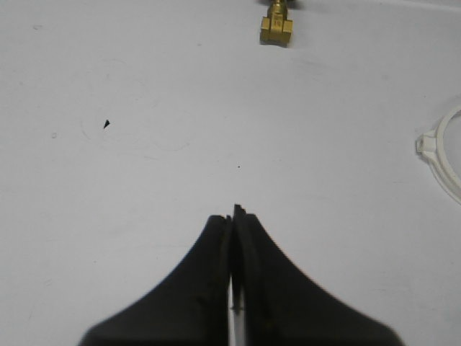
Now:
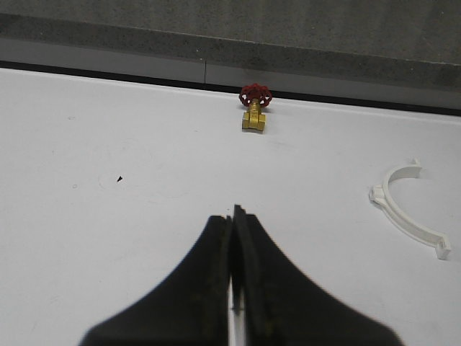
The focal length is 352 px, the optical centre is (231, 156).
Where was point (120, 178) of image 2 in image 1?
[107, 122]
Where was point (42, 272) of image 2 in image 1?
[30, 252]
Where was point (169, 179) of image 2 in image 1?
[167, 123]
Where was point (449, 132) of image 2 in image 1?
out of view
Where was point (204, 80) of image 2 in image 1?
out of view
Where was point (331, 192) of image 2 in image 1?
[369, 138]
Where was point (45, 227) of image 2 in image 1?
[26, 194]
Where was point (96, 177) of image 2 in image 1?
[78, 122]
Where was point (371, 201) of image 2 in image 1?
[417, 152]
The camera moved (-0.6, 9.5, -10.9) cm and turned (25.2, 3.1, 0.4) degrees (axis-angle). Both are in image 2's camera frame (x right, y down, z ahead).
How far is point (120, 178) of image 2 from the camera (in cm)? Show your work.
Same point in image 1: (107, 122)
Lens distortion: small
Corrected for the turn = (107, 122) rotated by (-25.2, -3.1, -0.4) degrees = (77, 284)
Disparity in y = 284 - 178 = 106 px
Pixels from centre = 284 - 156 = 128 px
Depth = (focal length * move down - pixels from centre * move ahead) / disparity = (352 * 9.5 - 128 * (-10.9)) / 106 = (3344 - (-1395.2)) / 106 = 4739.2 / 106 = 44.7 cm
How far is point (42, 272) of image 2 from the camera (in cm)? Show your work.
Same point in image 1: (30, 252)
Lens distortion: small
Corrected for the turn = (30, 252) rotated by (-25.2, -3.1, -0.4) degrees = (-56, 468)
Disparity in y = 468 - 272 = 196 px
Pixels from centre = 468 - 156 = 312 px
Depth = (focal length * move down - pixels from centre * move ahead) / disparity = (352 * 9.5 - 312 * (-10.9)) / 196 = (3344 - (-3400.8)) / 196 = 6744.8 / 196 = 34.4 cm
